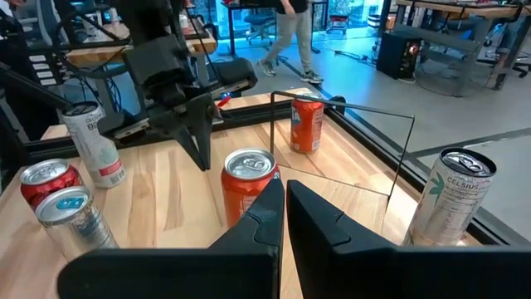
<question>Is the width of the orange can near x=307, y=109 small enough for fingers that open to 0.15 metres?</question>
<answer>yes</answer>
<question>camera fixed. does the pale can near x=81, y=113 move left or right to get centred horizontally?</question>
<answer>right</answer>
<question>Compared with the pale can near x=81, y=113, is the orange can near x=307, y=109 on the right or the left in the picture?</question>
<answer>right</answer>
